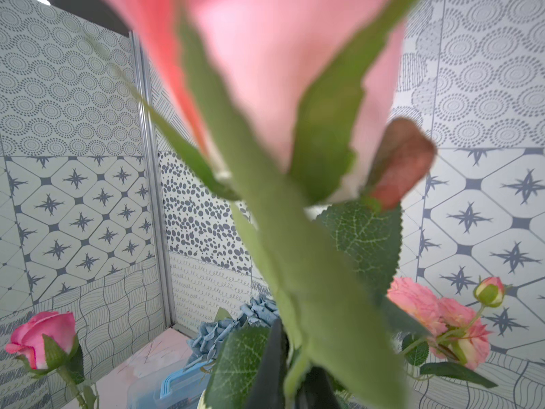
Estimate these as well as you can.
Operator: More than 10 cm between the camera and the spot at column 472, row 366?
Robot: Yes.
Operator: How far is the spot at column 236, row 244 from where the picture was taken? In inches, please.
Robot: Around 27 in.
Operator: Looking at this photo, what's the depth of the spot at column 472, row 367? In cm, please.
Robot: Around 26 cm.
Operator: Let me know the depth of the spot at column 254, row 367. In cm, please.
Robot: Around 9 cm.
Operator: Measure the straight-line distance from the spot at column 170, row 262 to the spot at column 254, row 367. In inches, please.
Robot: Around 35 in.
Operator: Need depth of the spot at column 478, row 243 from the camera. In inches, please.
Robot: Around 15 in.
